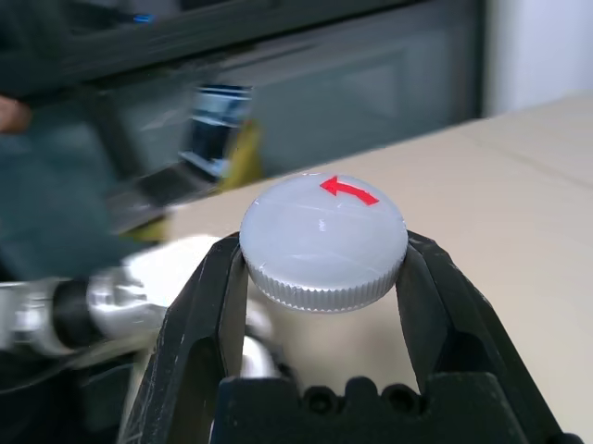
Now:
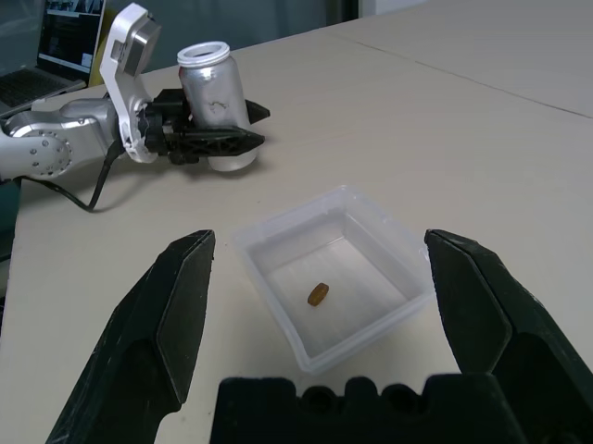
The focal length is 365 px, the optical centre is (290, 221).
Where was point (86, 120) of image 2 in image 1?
hidden
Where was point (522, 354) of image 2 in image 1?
on the gripper
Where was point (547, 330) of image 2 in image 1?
on the gripper
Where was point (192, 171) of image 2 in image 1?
hidden
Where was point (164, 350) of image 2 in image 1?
on the gripper
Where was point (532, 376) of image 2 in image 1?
on the gripper
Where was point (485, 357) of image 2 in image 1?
on the gripper
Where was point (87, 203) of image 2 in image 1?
hidden
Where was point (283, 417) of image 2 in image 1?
on the gripper
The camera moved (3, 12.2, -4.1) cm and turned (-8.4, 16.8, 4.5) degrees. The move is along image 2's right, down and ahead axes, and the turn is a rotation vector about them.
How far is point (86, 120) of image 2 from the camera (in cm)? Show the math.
Match in image 1: hidden, so can't triangulate
Depth by eye ≈ 34.8 cm
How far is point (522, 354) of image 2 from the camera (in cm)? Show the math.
Match in image 1: it moves with the camera, so can't triangulate
Depth by eye ≈ 7.7 cm
